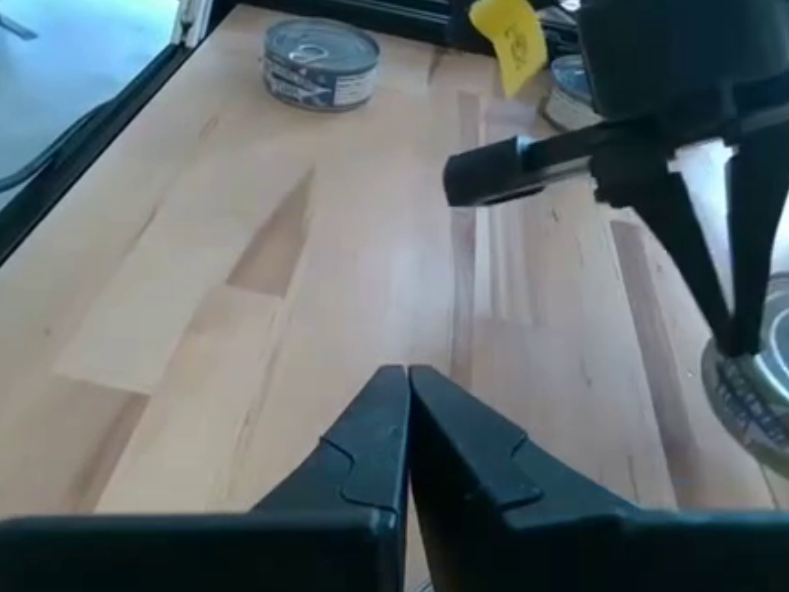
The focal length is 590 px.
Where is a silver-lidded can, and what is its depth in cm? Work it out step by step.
Location: (322, 55)
Edge pixels: (263, 64), (377, 64)
Size in pixels = 377 - 263 = 114 px
Actual size ≈ 8.0 cm
Distance from the camera = focal length · actual size / size in pixels = 590 · 8.0 / 114 = 41.4 cm
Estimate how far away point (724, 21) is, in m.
0.167
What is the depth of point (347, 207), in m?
0.349
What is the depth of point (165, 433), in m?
0.230
